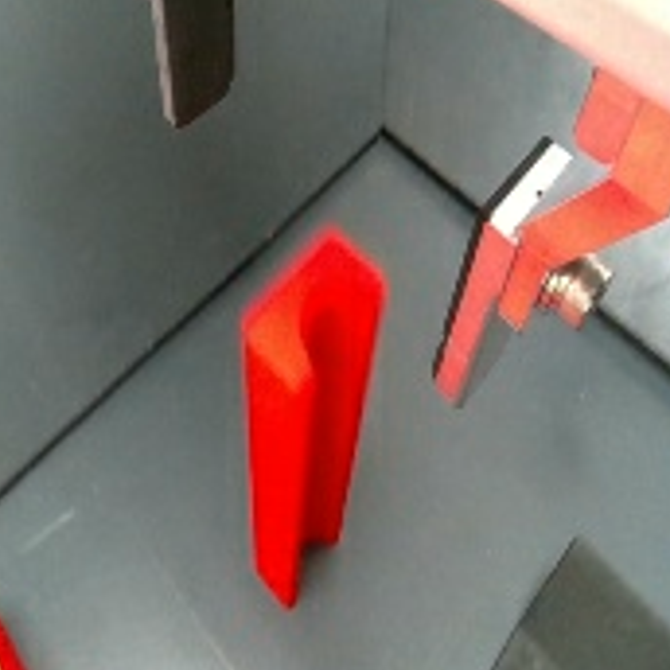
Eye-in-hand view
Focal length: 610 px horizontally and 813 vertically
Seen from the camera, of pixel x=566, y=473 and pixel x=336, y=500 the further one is pixel x=566, y=473.
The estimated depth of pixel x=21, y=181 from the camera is 11 inches.
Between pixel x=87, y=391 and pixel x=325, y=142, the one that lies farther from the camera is pixel x=325, y=142.
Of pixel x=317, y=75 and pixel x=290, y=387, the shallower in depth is pixel x=290, y=387.
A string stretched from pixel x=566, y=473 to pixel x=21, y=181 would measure 12 inches.
